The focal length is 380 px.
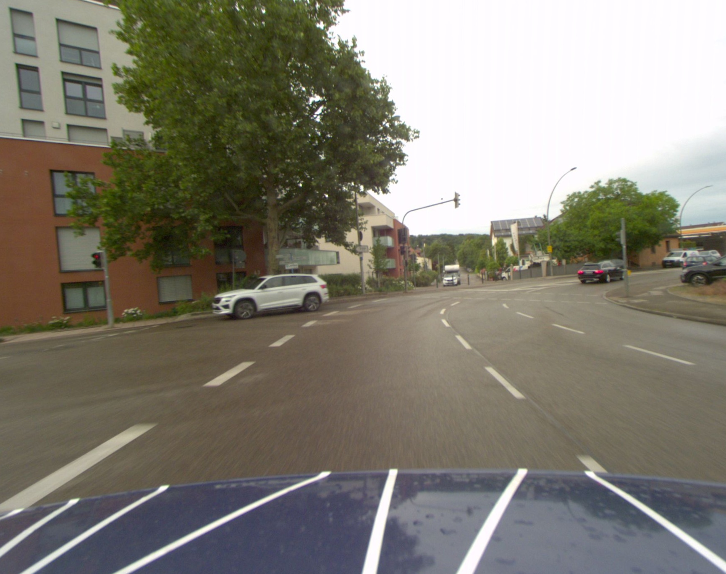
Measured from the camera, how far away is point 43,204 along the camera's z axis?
20284 millimetres

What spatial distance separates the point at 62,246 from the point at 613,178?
50.1 metres

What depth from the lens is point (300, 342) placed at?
9.77 meters

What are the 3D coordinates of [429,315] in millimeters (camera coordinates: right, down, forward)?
(2554, 1051, 14092)

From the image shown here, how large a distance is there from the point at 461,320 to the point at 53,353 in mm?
11494

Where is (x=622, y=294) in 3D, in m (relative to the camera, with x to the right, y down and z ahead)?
(12.85, 0.36, 17.74)

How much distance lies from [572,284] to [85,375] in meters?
26.4

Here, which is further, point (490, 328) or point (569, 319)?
point (569, 319)

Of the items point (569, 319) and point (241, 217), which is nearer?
point (569, 319)

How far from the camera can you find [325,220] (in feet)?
71.4

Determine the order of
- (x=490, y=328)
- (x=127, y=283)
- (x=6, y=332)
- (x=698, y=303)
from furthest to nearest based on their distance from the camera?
1. (x=127, y=283)
2. (x=6, y=332)
3. (x=698, y=303)
4. (x=490, y=328)

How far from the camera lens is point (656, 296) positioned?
51.8ft

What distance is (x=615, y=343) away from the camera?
7.84 m

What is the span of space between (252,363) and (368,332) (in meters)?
3.87

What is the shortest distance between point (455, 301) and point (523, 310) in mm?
4625

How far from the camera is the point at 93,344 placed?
12.1m

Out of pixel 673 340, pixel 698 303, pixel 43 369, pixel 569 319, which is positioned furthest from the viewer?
pixel 698 303

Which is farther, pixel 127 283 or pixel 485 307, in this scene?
pixel 127 283

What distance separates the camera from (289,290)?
15869 mm

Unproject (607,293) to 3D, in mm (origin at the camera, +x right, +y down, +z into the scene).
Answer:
(12636, 368, 18631)

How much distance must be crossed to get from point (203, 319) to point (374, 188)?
9006mm

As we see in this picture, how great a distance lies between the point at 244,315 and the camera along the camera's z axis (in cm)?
1492

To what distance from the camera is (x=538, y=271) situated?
37.1 metres
